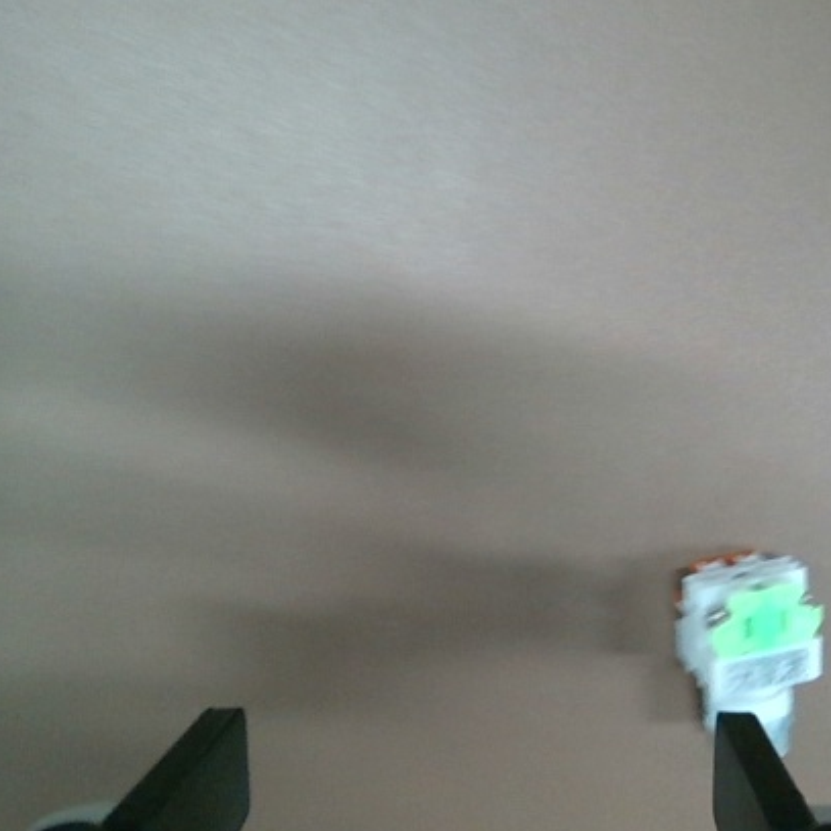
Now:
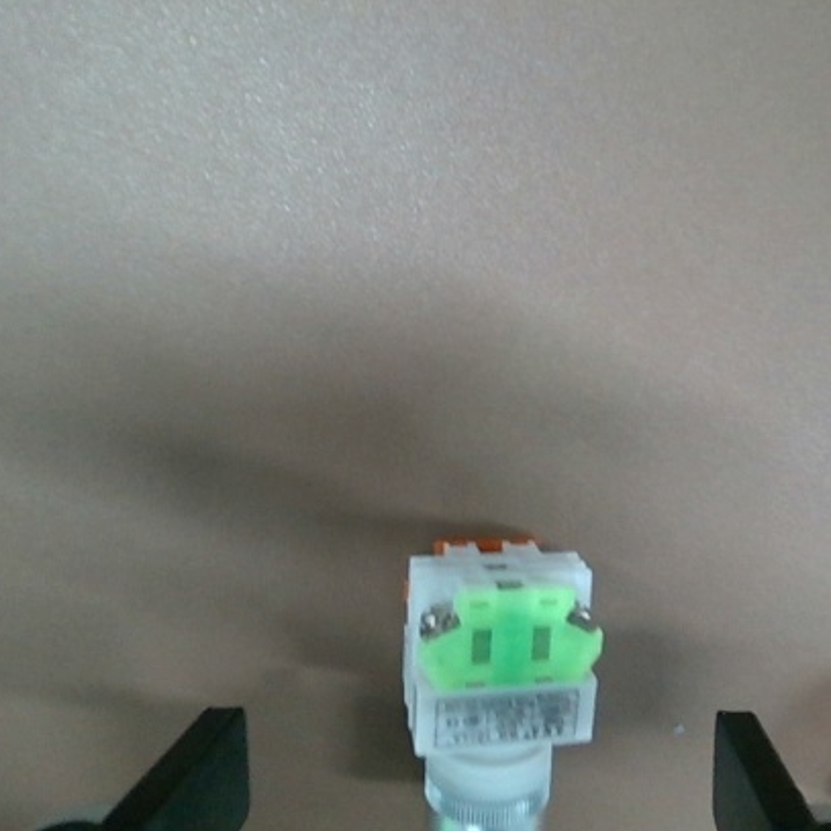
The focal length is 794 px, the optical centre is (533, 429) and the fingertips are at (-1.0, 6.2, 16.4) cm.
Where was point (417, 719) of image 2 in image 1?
[709, 675]
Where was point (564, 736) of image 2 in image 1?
[801, 677]
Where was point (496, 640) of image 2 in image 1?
[757, 622]
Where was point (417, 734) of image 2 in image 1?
[710, 684]
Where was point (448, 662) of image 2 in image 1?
[728, 641]
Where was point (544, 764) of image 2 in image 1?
[788, 697]
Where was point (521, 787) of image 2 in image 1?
[777, 712]
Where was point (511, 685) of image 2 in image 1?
[769, 649]
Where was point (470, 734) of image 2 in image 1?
[746, 683]
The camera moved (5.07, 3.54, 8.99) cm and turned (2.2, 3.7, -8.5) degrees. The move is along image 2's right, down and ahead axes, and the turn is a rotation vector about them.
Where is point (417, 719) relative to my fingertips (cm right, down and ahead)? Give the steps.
In image 1: (709, 675)
Lens distortion: small
With the camera's turn undone = (709, 675) rotated by (-2.2, -3.7, 8.5) degrees = (618, 726)
Parallax in x = 618 - 417 = 201 px
Pixels from centre = 618 - 533 = 85 px
Depth = (focal length × move right - pixels from centre × move ahead) / parallax = (794 × 5.07 - 85 × 8.99) / 201 = (4025.58 - 764.15) / 201 = 3261.43 / 201 = 16.2 cm
Right of the camera = (x - centre x) × depth / focal length = (417 - 533) × 16.2 / 794 = -2.4 cm
Down from the camera = (y - centre y) × depth / focal length = (719 - 429) × 16.2 / 794 = 5.9 cm
Offset = (right, down, depth) - fingertips = (-2.4, 5.9, 16.2) - (-1.0, 6.2, 16.4) = (-1.4, -0.3, -0.2) cm
Is that point where the fingertips would close? yes
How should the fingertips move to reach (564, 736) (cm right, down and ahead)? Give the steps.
In image 1: (801, 677)
Lens distortion: small
With the camera's turn undone = (801, 677) rotated by (-2.2, -3.7, 8.5) degrees = (707, 739)
Parallax in x = 707 - 564 = 143 px
Pixels from centre = 707 - 533 = 174 px
Depth = (focal length × move right - pixels from centre × move ahead) / parallax = (794 × 5.07 - 174 × 8.99) / 143 = (4025.58 - 1564.26) / 143 = 2461.32 / 143 = 17.2 cm
Right of the camera = (x - centre x) × depth / focal length = (564 - 533) × 17.2 / 794 = 0.7 cm
Down from the camera = (y - centre y) × depth / focal length = (736 - 429) × 17.2 / 794 = 6.7 cm
Offset = (right, down, depth) - fingertips = (0.7, 6.7, 17.2) - (-1.0, 6.2, 16.4) = (1.7, 0.5, 0.8) cm
Is that point where the fingertips would close? maybe
